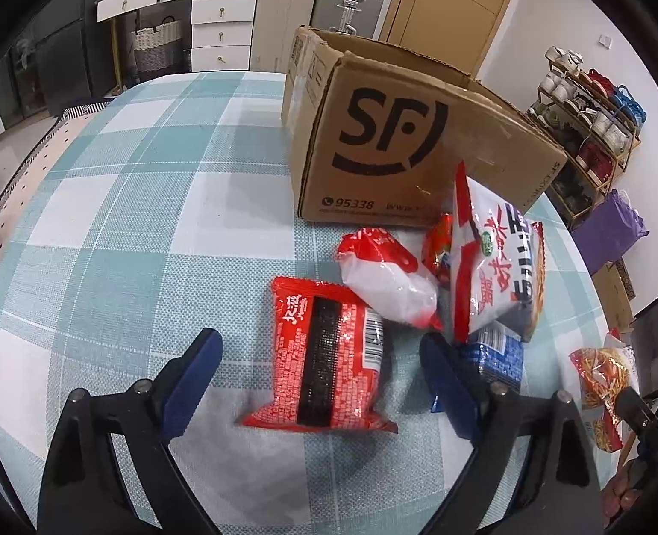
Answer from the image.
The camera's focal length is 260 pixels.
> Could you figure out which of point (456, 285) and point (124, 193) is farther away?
Point (124, 193)
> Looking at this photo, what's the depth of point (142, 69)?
113.5 centimetres
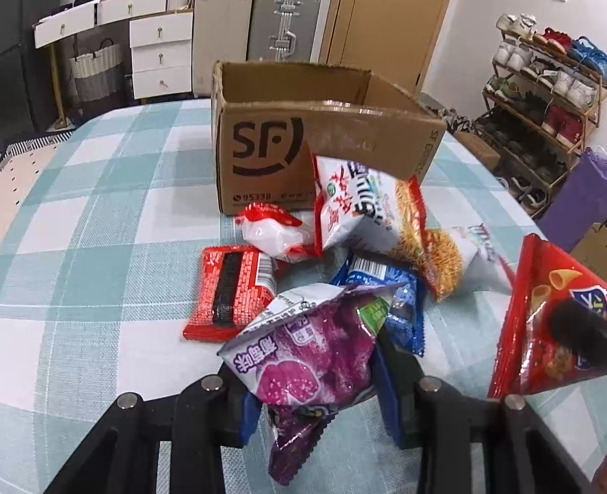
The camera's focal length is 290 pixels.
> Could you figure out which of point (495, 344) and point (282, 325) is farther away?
Point (495, 344)
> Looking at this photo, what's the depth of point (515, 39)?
119.2 centimetres
